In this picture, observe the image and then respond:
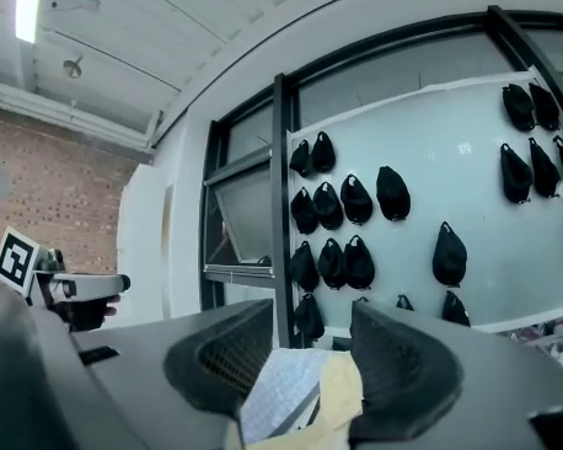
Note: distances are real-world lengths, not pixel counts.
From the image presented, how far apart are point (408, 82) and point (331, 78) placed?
2.015 ft

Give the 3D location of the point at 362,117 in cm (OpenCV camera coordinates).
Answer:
(45.9, -63.3, 91.4)

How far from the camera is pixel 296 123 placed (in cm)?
132.1

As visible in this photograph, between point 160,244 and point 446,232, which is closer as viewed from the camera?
point 446,232

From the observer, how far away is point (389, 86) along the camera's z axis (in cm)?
87.5

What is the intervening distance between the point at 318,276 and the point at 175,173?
1516mm

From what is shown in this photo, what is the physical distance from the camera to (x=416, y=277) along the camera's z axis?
0.70 metres

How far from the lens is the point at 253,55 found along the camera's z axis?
110.3 cm

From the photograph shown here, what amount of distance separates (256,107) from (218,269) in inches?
59.75

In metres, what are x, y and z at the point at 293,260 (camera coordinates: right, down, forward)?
(0.063, 0.198, 1.041)

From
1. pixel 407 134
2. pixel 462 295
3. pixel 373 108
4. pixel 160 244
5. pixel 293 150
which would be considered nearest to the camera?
pixel 462 295

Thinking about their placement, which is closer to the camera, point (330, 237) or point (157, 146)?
point (330, 237)

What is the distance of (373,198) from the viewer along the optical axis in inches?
33.64

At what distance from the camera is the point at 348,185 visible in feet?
2.94

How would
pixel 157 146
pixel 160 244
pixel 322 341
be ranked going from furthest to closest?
pixel 157 146, pixel 160 244, pixel 322 341

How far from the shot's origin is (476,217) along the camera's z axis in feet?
1.77

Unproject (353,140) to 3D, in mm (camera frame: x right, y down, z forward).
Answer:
(404, -485, 944)

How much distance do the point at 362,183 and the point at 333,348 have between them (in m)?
0.96

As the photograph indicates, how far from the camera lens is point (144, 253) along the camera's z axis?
4.299 feet

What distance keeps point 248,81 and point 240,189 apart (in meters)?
0.96

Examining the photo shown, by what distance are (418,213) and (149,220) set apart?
71.20 inches

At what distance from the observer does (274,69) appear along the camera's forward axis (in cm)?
121.9

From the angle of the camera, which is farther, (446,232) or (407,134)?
(407,134)
